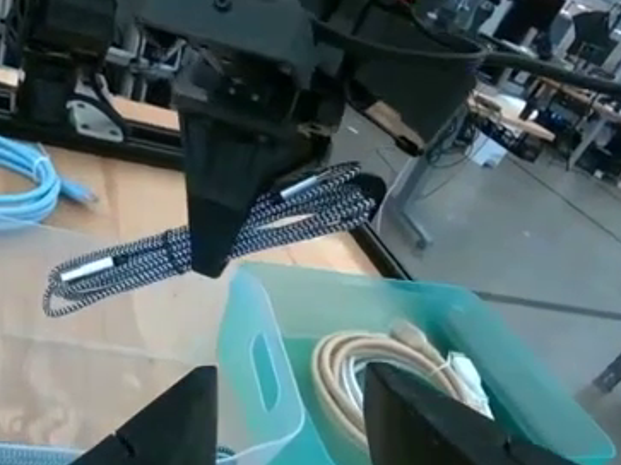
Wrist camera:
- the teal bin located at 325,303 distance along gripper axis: 33 cm.
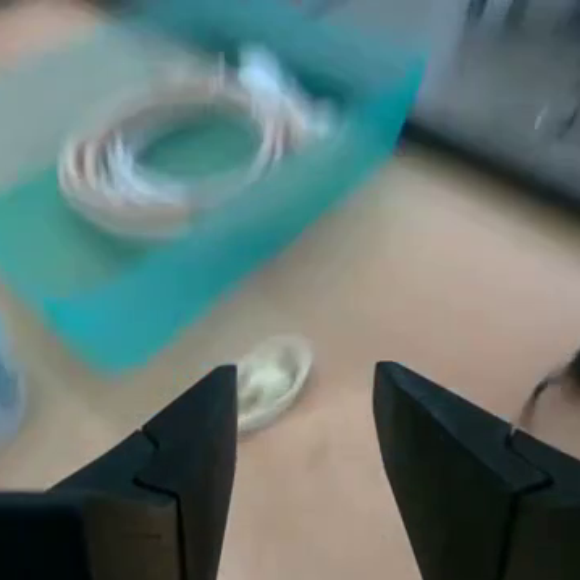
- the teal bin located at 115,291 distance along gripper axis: 9 cm.
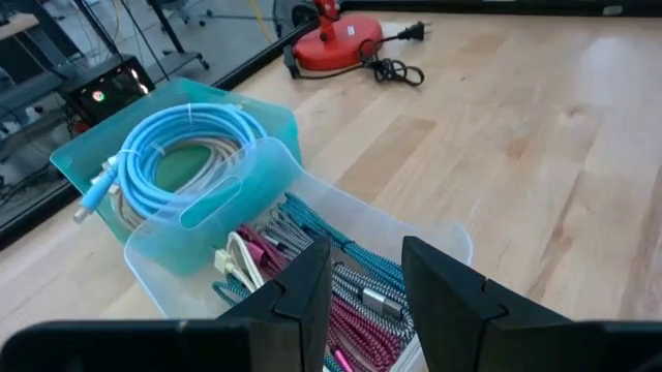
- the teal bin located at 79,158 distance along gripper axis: 30 cm.
